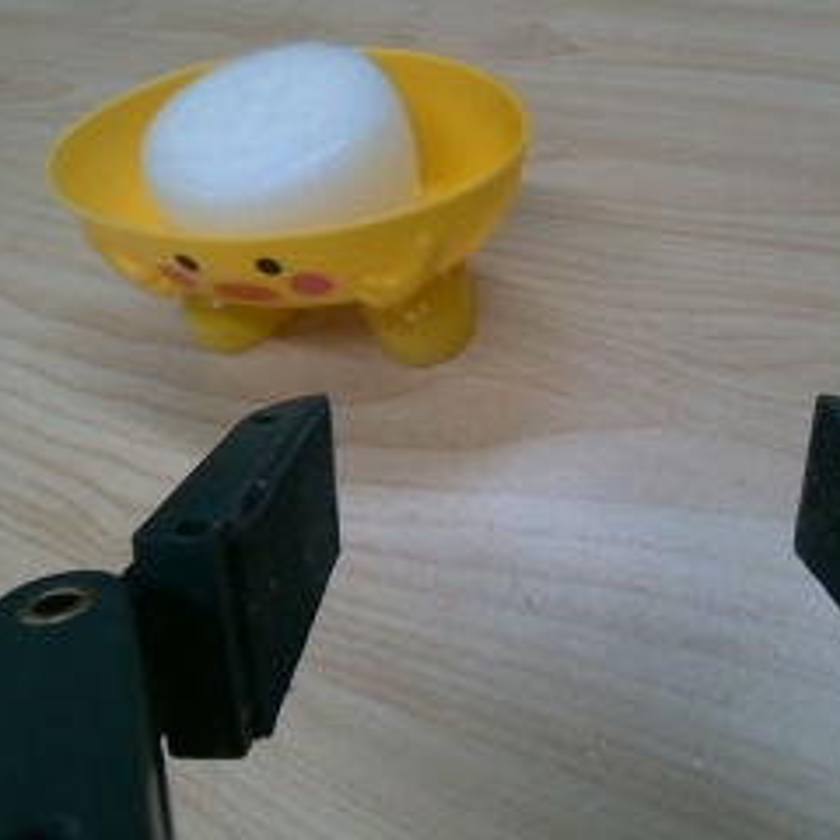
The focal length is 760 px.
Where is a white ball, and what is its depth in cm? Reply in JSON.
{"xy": [278, 145], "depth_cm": 17.3}
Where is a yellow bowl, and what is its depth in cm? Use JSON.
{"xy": [386, 264], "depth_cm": 17.3}
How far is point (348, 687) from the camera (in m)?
0.163
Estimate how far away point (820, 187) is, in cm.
23.0
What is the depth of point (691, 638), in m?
0.158
